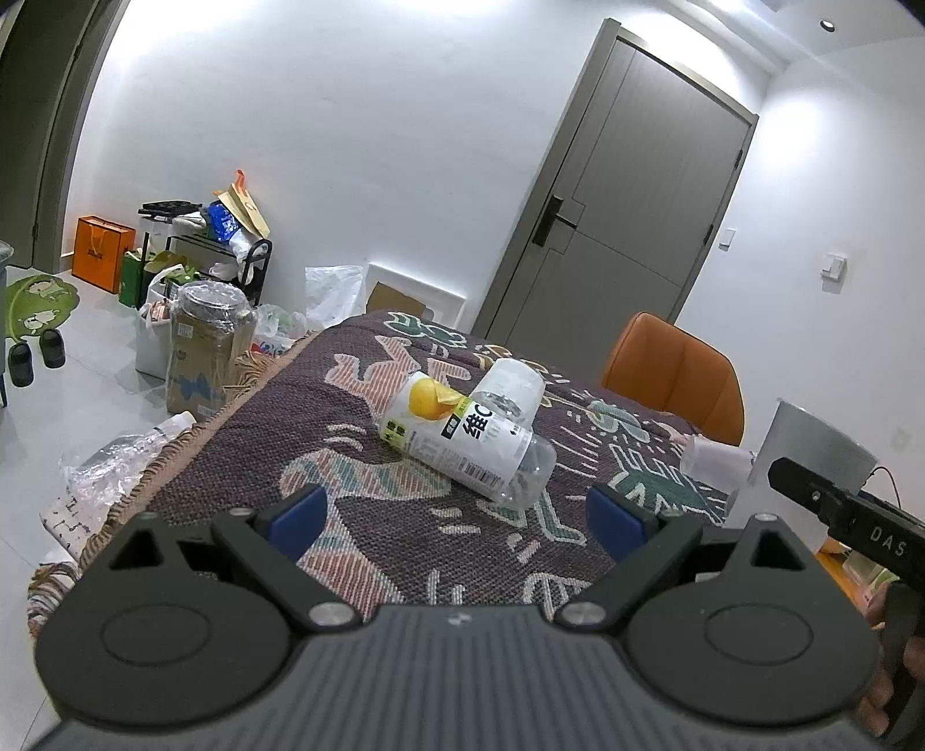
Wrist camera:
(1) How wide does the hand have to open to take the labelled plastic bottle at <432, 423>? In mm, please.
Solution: approx. 59 millimeters
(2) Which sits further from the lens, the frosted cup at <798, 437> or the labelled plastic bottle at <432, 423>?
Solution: the labelled plastic bottle
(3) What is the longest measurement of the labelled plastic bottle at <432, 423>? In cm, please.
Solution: approx. 13.1 centimeters
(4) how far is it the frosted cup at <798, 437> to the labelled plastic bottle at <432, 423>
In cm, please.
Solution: approx. 24.0 centimeters
